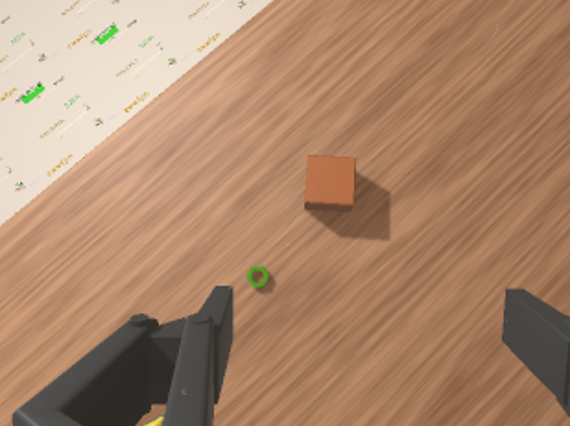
Compute the distance from the fingertips to the cube located at <331, 183>.
a) 0.11 m
b) 0.22 m
-> b)
Move the end effector until it points at the point at <297, 67> — how far in each direction, sideways and vertical?
a) left by 0.01 m, then up by 0.10 m
b) left by 0.01 m, then down by 0.10 m
-> a)
Q: in the gripper's own frame, how should the end effector translate to align with the point at <465, 104>?
a) left by 0.14 m, then up by 0.07 m
b) right by 0.14 m, then down by 0.07 m
c) left by 0.14 m, then down by 0.07 m
d) right by 0.14 m, then up by 0.07 m
-> d)
State the lateral offset of the nut with respect to the gripper tips.
a) right by 0.05 m
b) left by 0.05 m
-> b)
Side of the point at <489, 283> with respect to the end effector: left or right?
a) right
b) left
-> a)
